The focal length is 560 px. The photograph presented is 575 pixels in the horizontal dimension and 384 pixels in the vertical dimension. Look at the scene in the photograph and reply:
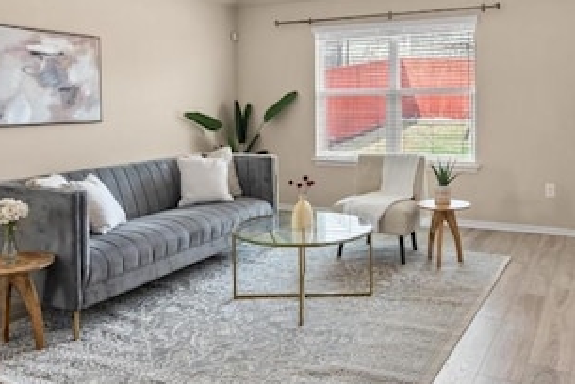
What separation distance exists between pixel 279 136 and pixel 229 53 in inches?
46.1

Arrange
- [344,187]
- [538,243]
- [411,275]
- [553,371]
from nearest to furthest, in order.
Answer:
1. [553,371]
2. [411,275]
3. [538,243]
4. [344,187]

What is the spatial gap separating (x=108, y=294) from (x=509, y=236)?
3538 mm

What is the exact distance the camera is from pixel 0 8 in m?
4.21

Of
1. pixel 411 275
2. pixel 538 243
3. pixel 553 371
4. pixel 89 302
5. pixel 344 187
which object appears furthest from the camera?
pixel 344 187

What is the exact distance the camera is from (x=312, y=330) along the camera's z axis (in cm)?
318

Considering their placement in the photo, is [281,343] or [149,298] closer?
[281,343]

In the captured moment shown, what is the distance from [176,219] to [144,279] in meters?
0.54

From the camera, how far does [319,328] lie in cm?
321

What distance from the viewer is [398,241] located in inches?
181

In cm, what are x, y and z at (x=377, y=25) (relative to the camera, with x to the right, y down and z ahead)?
(98, -180, 572)

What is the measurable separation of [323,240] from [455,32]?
308 centimetres

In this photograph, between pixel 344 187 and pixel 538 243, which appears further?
pixel 344 187

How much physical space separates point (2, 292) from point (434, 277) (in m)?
2.63

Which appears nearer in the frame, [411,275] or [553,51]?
[411,275]

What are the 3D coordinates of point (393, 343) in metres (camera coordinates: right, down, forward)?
(0.56, 0.77, 2.98)

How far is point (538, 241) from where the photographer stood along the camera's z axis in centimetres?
487

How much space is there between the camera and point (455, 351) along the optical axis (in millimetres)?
2887

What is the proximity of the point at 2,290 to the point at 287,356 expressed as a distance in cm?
150

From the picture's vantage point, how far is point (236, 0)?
252 inches

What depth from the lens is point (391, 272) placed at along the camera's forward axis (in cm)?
412

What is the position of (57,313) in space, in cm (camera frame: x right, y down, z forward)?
(-135, 69, 362)

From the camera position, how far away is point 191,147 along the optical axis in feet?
20.3
